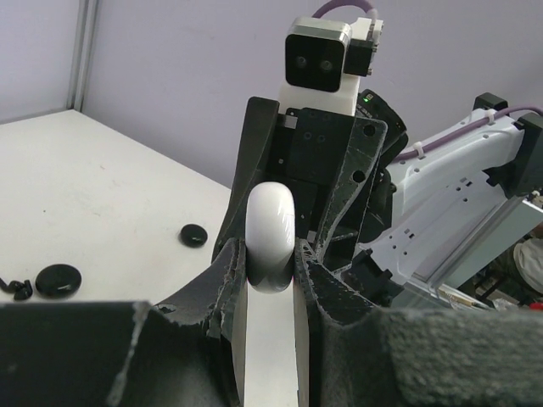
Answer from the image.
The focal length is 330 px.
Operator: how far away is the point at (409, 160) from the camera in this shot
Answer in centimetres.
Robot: 38.4 cm
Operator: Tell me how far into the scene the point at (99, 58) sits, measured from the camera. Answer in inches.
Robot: 31.4 in
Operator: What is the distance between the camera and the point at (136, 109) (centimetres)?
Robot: 83.2 cm
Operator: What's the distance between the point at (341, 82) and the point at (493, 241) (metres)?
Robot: 0.725 m
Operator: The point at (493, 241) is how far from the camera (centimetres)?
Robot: 76.3 cm
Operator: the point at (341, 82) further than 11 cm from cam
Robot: yep
